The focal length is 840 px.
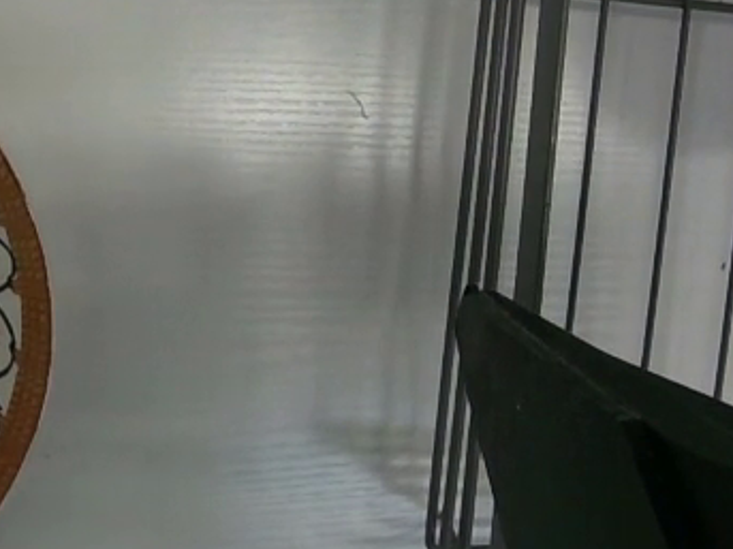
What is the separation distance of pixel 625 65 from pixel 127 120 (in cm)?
17.6

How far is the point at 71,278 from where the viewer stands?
0.267m

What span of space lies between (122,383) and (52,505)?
4.8cm

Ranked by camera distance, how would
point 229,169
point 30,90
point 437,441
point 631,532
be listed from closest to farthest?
point 631,532 < point 30,90 < point 229,169 < point 437,441

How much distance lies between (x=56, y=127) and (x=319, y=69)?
0.291 feet

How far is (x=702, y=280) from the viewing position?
0.331 meters

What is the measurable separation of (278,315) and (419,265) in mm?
53

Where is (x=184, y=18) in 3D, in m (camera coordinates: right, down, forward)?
(-0.059, -0.083, 0.262)

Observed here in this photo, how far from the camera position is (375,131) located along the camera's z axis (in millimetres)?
287

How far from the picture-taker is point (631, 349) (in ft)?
1.073

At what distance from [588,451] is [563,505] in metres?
0.011

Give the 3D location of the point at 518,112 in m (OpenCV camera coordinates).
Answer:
(0.051, -0.055, 0.289)

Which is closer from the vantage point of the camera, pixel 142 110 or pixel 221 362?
pixel 142 110

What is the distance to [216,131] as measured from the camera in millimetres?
272

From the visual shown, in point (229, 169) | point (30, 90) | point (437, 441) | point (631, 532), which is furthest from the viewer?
point (437, 441)

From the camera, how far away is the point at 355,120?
28.4cm

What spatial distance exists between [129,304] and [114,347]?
1.5 centimetres

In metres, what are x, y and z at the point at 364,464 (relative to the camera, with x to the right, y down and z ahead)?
(-0.002, 0.068, 0.309)

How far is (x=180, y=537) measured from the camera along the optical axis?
295 mm

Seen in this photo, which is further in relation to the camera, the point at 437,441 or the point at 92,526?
the point at 437,441

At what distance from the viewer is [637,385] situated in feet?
0.335

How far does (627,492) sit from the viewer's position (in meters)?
0.088

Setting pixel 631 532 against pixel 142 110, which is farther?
pixel 142 110
